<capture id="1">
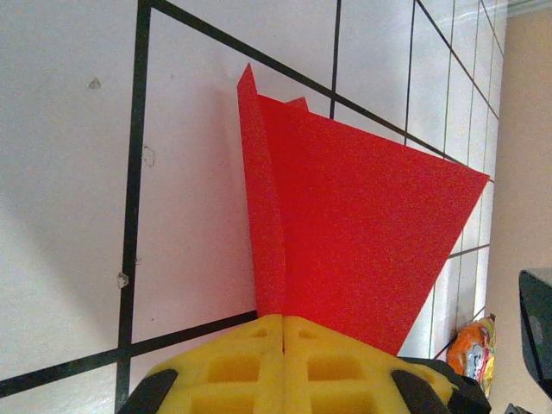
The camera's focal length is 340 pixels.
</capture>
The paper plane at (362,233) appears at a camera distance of 139 mm.
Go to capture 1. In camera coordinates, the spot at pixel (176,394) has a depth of 57 mm.
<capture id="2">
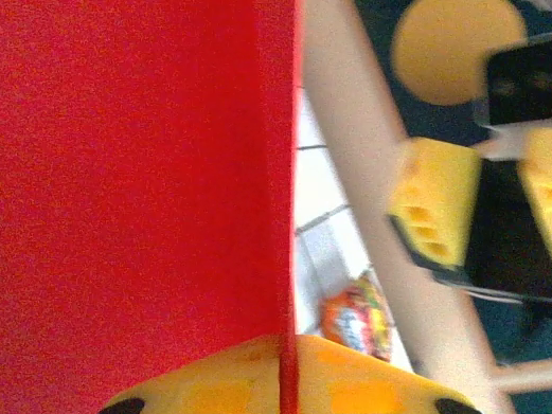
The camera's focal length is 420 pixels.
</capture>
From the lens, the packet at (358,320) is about 499 mm away.
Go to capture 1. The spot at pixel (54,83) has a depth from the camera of 79 mm.
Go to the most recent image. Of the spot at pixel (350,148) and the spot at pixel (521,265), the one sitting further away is the spot at pixel (350,148).
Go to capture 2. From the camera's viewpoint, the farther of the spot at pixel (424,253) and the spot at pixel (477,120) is the spot at pixel (477,120).
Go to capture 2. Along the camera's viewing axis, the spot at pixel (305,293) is 465 mm out.
